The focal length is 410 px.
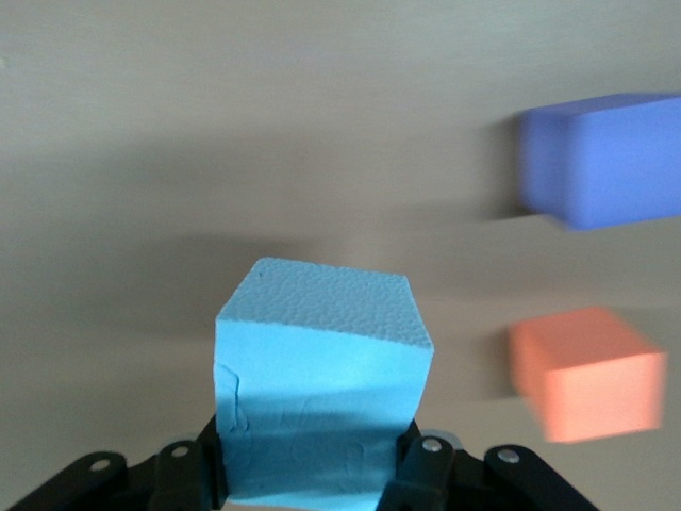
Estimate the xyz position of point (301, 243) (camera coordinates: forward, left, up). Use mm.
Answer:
(280, 28, 9)

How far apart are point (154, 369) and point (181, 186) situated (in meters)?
0.150

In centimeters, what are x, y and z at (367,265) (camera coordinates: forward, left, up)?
(28.7, -1.7, -0.6)

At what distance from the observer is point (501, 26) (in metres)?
0.232

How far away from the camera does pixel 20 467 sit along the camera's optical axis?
0.348m

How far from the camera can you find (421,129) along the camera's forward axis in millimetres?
253

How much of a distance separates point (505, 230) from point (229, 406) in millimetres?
223

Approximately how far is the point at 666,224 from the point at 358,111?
0.225 m

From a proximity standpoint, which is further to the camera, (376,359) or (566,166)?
(566,166)

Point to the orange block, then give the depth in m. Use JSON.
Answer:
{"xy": [587, 373], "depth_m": 0.253}

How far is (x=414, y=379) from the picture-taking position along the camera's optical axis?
117 mm

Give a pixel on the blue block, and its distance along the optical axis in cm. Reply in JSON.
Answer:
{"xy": [320, 389], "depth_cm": 11.7}

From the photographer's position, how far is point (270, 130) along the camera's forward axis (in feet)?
0.828

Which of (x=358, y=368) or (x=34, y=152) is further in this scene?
(x=34, y=152)

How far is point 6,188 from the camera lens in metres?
0.262

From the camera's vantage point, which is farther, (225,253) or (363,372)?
(225,253)

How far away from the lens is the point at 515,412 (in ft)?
1.110

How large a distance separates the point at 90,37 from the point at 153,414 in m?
0.275

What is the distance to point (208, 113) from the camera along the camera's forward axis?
0.248m
